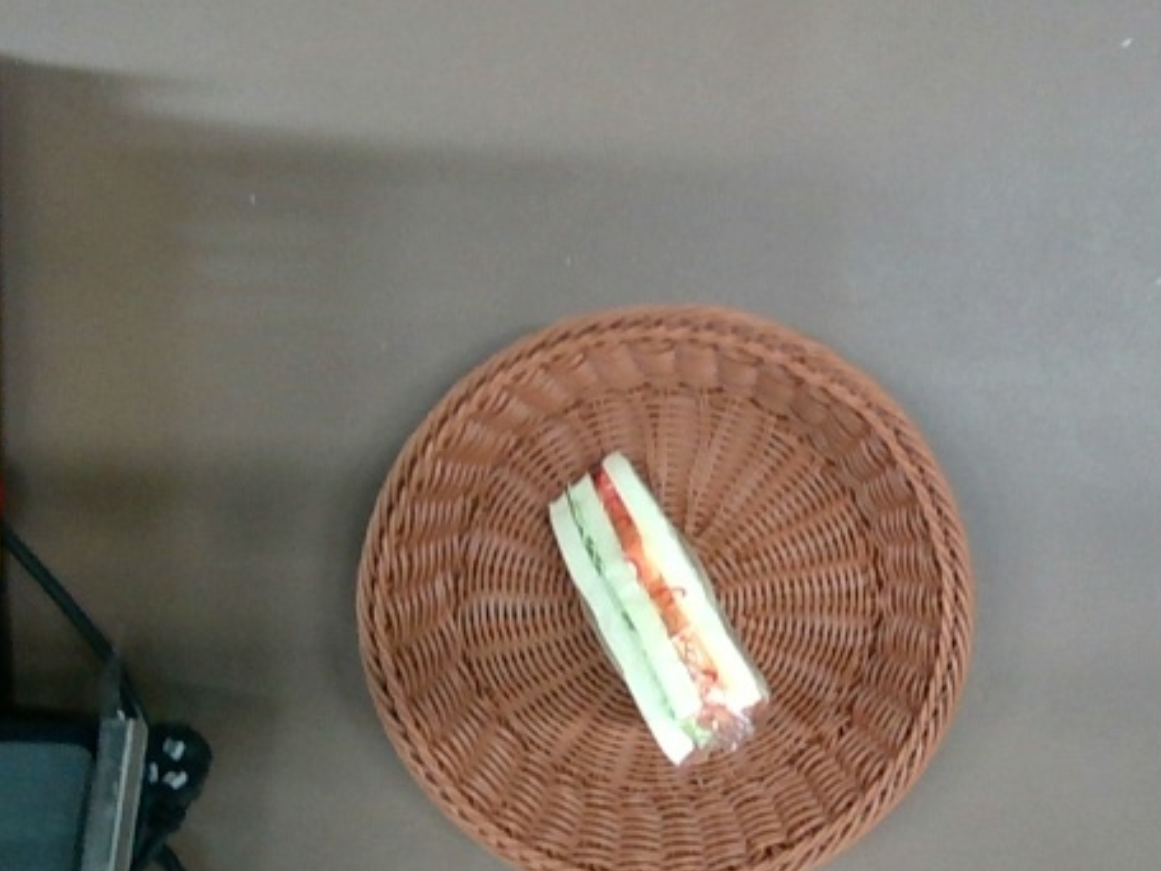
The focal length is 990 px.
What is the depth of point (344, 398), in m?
0.508
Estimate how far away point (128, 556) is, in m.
0.513
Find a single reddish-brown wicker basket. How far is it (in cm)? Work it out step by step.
Pixel: (500, 711)
Endpoints: (357, 606), (971, 606)
Apparent size = 971 - 357 = 614 px
Actual size: about 29.1 cm
Distance = focal length * actual size / apparent size = 990 * 29.1 / 614 = 46.9 cm
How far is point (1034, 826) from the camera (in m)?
0.545
